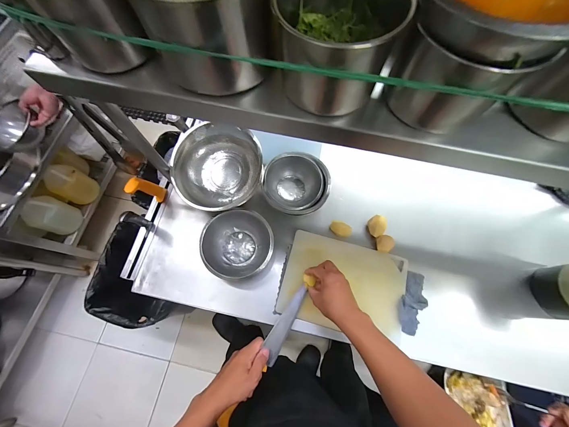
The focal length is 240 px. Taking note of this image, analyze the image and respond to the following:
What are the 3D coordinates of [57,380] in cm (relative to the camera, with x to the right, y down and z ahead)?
(-117.2, 86.4, 126.3)

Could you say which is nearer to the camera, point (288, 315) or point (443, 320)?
point (288, 315)

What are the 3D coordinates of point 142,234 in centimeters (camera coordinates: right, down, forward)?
(-38.4, 5.7, 65.9)

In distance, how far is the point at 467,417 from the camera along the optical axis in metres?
0.31

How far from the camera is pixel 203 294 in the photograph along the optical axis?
616mm

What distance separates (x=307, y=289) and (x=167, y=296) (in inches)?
13.67

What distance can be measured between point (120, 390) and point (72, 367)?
0.937 ft

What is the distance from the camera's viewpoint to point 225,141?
650mm

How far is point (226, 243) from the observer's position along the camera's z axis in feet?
2.10

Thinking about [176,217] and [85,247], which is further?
[85,247]

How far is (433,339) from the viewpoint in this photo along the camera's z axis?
2.606 ft

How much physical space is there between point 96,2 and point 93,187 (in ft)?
4.56

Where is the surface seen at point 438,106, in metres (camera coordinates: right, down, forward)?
(0.163, -0.113, 0.260)

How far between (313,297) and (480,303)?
21.11 inches

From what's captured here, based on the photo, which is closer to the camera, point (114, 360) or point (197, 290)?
point (197, 290)

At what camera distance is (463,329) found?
2.431 feet

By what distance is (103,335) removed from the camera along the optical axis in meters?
1.34

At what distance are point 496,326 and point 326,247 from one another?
0.53 meters

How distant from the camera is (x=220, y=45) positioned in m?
0.25

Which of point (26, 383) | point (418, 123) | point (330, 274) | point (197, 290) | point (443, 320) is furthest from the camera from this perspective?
point (26, 383)

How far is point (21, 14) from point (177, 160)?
0.38m

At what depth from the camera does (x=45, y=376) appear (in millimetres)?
1270

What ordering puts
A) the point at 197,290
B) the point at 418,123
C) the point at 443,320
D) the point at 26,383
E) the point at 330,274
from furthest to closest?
1. the point at 26,383
2. the point at 443,320
3. the point at 197,290
4. the point at 330,274
5. the point at 418,123
